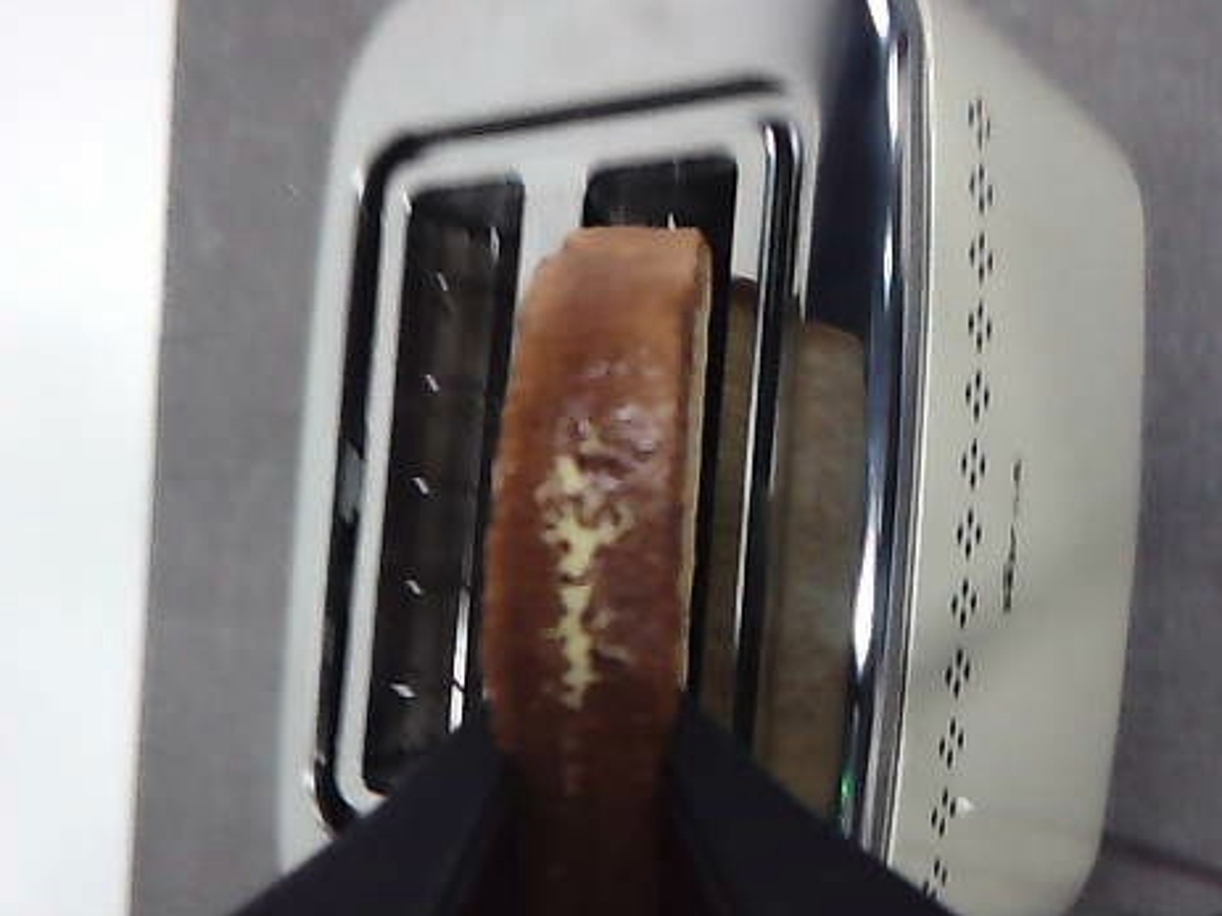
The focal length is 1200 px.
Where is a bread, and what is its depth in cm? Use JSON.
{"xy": [595, 479], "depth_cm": 9.8}
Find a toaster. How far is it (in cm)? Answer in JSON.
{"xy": [721, 56], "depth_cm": 22.8}
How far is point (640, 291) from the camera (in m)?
0.11
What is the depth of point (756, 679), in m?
0.21
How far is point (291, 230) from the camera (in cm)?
58.8
